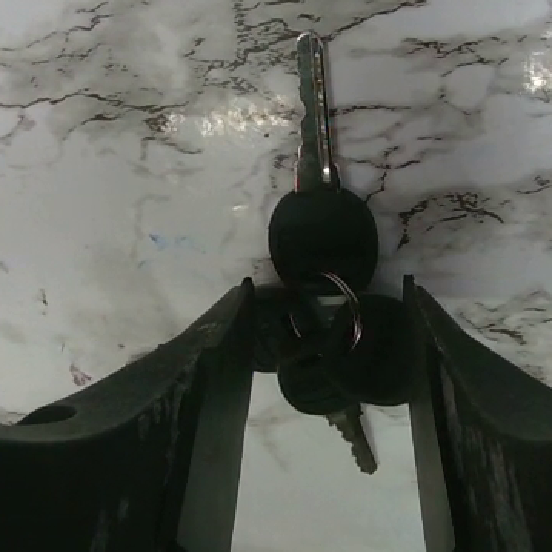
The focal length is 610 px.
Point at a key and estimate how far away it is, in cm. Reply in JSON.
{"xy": [323, 229], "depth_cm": 14.3}
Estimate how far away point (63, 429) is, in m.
0.067
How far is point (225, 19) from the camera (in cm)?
12.7
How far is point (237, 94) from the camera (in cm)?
13.6
